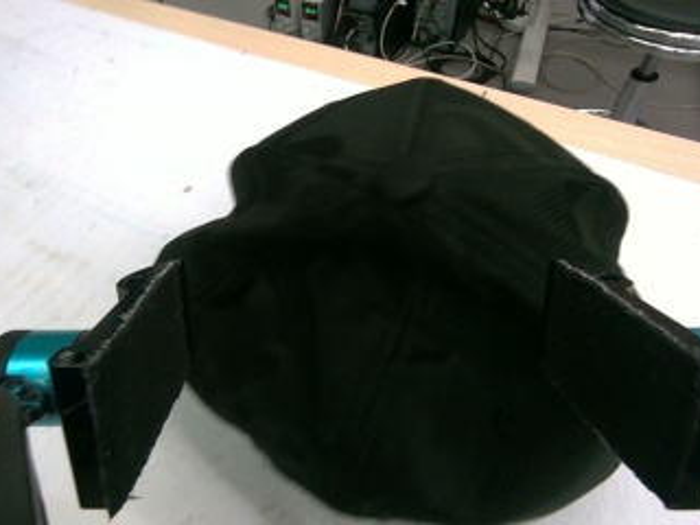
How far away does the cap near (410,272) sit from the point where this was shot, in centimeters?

14.5 cm

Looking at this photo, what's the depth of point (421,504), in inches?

5.4 in

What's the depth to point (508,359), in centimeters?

12.2 cm

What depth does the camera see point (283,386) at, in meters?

0.155 m

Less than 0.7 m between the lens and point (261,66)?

Yes

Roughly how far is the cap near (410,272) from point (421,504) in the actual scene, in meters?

0.066 m

